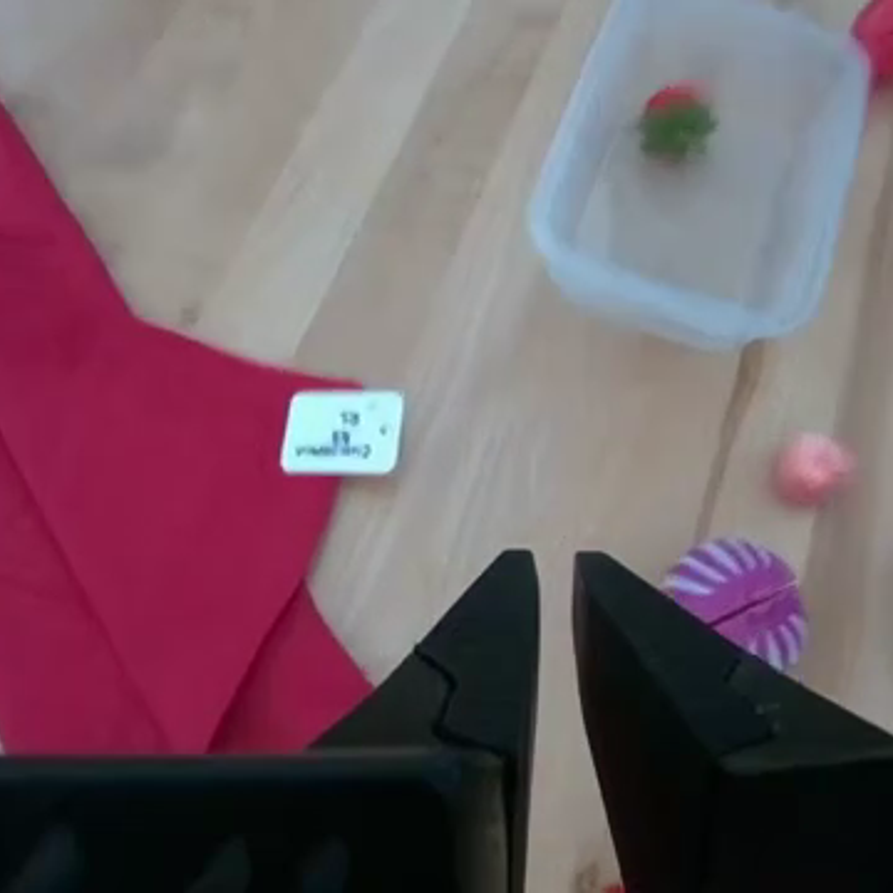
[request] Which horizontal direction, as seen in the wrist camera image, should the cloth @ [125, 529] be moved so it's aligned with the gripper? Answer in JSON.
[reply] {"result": "right"}
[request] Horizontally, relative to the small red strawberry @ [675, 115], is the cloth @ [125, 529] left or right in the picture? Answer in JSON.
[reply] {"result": "left"}
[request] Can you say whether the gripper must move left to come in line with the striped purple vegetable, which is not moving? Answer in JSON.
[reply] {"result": false}
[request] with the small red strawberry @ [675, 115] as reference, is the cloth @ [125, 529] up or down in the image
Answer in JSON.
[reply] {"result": "down"}
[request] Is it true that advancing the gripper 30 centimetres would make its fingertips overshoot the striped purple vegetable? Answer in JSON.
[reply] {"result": true}
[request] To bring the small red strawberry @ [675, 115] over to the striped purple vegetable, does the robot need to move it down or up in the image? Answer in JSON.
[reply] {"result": "down"}
